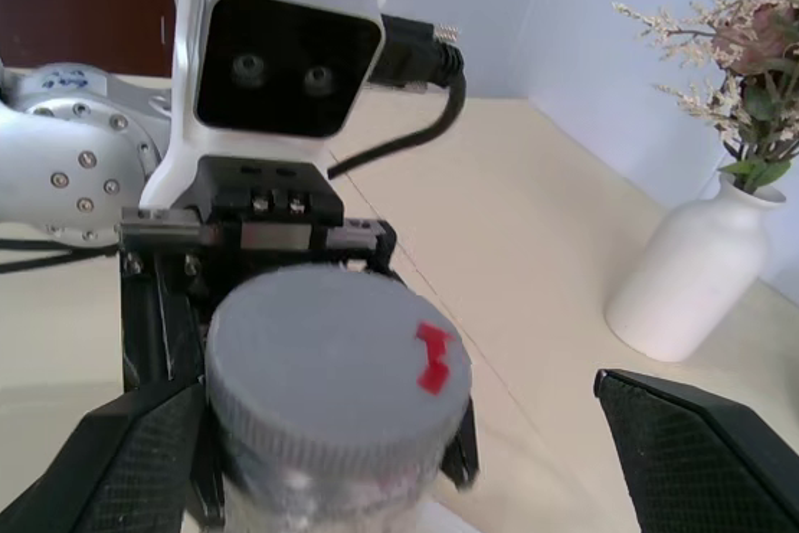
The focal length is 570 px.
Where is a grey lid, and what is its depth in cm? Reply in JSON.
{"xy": [317, 355], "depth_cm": 9.6}
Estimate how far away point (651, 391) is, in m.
0.087
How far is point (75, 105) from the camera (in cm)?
19.1
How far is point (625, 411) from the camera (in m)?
0.095
